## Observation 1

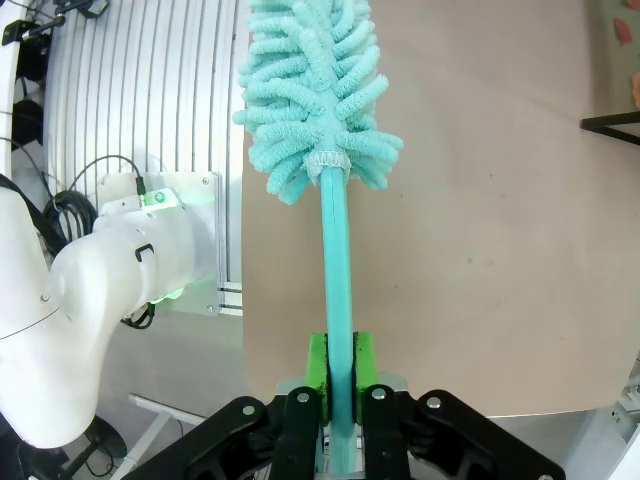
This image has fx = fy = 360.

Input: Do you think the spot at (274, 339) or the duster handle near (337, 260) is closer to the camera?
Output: The duster handle near (337, 260).
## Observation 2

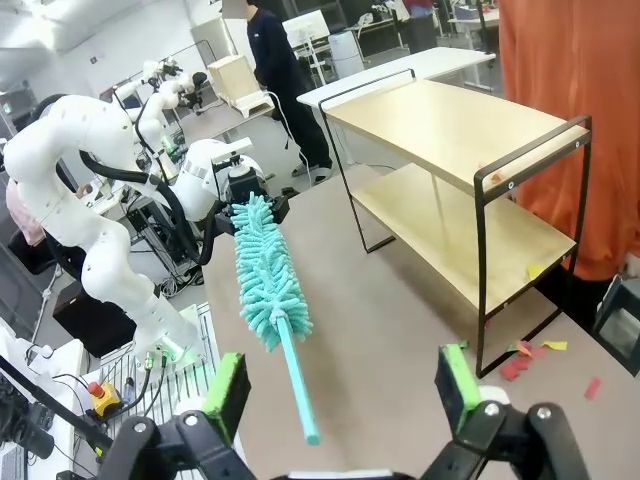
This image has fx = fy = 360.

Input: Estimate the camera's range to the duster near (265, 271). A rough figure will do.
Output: 419mm.
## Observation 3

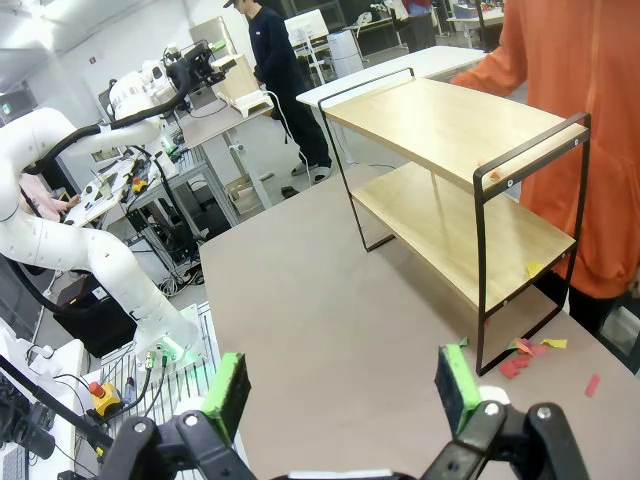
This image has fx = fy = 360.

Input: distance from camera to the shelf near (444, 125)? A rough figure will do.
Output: 425mm.
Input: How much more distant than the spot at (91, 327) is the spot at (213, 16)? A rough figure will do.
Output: 2013mm.
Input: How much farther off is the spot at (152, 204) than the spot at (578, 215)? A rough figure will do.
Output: 2070mm.
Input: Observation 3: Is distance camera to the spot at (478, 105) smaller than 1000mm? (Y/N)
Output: Y.
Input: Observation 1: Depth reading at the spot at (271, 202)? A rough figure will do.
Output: 398mm.
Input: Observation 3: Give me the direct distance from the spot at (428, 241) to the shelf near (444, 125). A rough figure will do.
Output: 189mm.
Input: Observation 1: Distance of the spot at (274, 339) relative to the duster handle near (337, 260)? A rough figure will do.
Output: 333mm.
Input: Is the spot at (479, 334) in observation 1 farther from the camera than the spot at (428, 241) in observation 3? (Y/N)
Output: N.
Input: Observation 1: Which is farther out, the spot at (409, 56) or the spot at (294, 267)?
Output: The spot at (294, 267).
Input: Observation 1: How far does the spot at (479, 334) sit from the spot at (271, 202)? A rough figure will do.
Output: 295mm.
